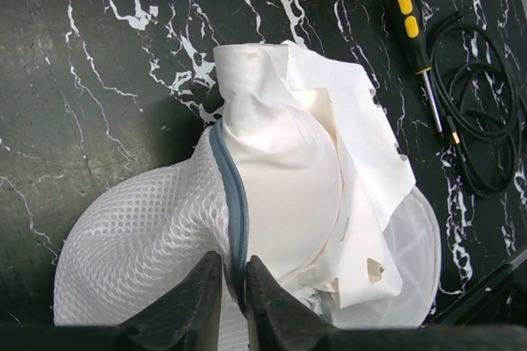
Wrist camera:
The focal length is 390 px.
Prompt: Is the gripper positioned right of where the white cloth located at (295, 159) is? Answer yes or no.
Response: No

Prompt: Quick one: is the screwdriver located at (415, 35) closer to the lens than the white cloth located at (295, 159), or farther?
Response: farther

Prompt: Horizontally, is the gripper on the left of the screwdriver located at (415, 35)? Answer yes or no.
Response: Yes

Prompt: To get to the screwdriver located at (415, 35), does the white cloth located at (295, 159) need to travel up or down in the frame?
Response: up

